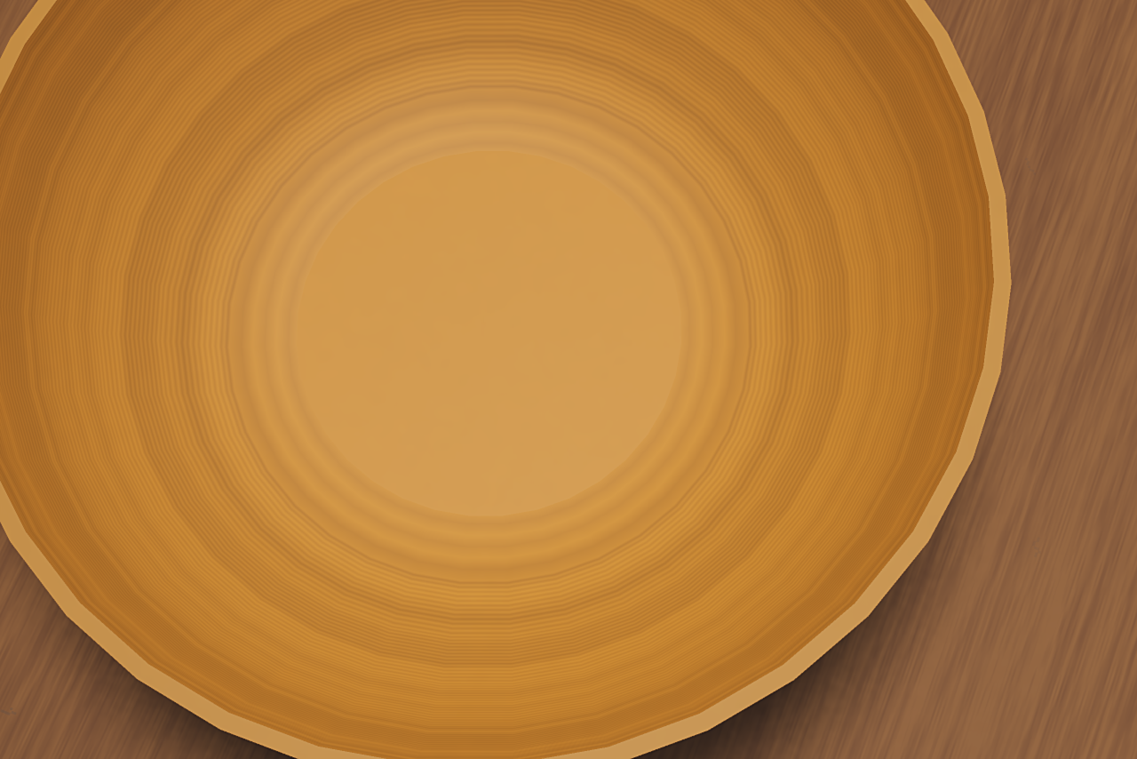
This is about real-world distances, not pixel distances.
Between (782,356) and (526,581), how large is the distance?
6.6cm

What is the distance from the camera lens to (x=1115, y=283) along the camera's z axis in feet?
1.294

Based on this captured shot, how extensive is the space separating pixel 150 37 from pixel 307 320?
6.3 cm

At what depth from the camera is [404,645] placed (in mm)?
359

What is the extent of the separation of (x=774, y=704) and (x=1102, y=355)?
0.319 feet

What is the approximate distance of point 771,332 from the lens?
384mm

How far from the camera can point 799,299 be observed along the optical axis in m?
0.382

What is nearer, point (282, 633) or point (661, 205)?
point (282, 633)

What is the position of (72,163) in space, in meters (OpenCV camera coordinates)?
(-0.095, -0.041, 0.372)

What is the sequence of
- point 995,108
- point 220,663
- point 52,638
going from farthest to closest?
1. point 995,108
2. point 52,638
3. point 220,663

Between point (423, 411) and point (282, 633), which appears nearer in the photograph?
point (282, 633)

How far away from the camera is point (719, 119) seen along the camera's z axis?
1.290ft

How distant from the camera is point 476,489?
14.96 inches

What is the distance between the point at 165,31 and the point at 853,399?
0.151 meters

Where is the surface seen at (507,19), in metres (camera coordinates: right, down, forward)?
(-0.012, -0.074, 0.400)

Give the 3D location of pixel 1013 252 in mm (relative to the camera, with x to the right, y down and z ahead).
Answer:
(91, -26, 397)

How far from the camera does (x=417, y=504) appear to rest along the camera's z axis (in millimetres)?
379

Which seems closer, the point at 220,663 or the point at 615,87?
the point at 220,663

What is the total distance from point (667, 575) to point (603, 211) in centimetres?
7.8

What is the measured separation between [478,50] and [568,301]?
0.056 m

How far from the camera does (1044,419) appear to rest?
0.386 m

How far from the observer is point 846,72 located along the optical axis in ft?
1.229

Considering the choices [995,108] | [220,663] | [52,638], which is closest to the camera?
[220,663]
